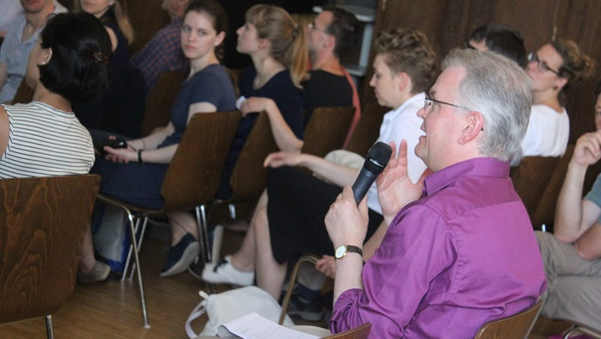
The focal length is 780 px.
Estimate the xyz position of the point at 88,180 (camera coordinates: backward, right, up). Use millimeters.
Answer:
(-2273, -619, -31)

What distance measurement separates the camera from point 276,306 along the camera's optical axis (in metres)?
3.24

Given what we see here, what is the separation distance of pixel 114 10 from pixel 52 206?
2893mm

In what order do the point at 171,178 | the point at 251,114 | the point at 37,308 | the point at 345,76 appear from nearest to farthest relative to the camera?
the point at 37,308, the point at 171,178, the point at 251,114, the point at 345,76

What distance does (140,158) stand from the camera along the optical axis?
12.4 ft

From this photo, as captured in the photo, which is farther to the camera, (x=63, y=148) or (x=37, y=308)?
(x=63, y=148)

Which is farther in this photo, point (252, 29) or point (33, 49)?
point (252, 29)

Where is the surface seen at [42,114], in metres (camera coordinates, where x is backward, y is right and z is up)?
(-2.72, -0.90, 0.19)

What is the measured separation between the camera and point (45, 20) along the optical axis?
175 inches

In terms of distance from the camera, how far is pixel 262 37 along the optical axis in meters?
4.42

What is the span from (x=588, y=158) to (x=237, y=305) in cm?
153

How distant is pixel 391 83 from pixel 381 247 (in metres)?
1.72

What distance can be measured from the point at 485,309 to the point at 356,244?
36cm

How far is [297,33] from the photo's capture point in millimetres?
4496

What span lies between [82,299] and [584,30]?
3399 mm

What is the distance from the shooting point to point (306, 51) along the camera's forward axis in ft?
14.7

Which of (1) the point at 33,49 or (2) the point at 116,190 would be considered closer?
(1) the point at 33,49

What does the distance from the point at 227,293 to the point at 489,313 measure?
153cm

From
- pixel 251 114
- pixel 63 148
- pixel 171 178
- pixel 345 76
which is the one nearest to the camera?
pixel 63 148

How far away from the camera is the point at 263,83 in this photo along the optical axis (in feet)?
14.3

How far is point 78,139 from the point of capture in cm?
284

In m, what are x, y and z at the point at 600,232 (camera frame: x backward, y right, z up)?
(-3.13, 1.20, -0.25)

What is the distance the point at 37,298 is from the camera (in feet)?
7.45
